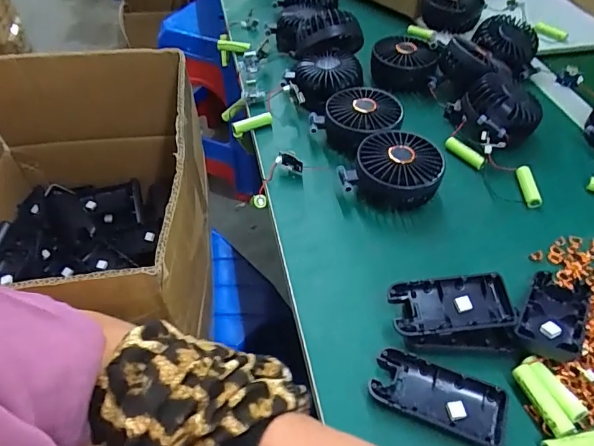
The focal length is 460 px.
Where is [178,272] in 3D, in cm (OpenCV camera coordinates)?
(-9.9, 4.1, 38.1)

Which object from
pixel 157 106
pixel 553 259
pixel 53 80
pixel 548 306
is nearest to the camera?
pixel 548 306

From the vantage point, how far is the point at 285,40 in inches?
27.28

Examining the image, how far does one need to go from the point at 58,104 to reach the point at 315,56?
34.0 centimetres

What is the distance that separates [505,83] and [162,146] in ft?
1.453

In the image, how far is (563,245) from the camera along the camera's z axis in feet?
1.412

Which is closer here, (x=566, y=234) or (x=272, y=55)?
(x=566, y=234)

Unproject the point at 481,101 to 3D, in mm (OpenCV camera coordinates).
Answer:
(208, -137, 514)

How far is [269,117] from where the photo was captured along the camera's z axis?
21.58 inches

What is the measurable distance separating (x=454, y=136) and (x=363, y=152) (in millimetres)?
131

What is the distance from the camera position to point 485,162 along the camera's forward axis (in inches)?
19.67

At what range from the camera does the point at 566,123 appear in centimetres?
55.3

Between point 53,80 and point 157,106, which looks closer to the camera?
point 53,80

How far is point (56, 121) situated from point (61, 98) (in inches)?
1.84

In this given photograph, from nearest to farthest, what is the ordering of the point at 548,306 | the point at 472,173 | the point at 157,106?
the point at 548,306 → the point at 472,173 → the point at 157,106

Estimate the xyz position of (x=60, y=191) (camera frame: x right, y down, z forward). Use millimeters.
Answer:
(-340, -45, 654)

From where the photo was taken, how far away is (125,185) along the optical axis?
2.195 feet

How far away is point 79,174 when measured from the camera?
25.95 inches

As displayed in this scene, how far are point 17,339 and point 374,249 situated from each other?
302 millimetres

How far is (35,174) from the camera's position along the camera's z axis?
0.648 metres

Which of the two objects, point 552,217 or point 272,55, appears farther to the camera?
point 272,55

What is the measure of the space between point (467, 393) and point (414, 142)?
0.823ft

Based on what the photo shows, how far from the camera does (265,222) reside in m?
1.391
